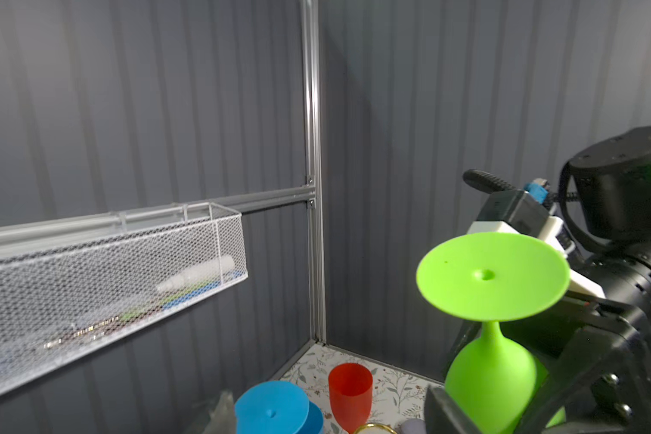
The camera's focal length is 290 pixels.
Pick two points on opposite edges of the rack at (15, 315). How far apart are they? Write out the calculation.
True size: about 16.5 cm
Edges: (33, 225), (91, 351)
Apparent size = sqrt((91 - 33)^2 + (351 - 225)^2) = 139 px
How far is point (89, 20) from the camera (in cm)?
37.9
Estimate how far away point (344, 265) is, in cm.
88.9
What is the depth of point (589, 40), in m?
0.521
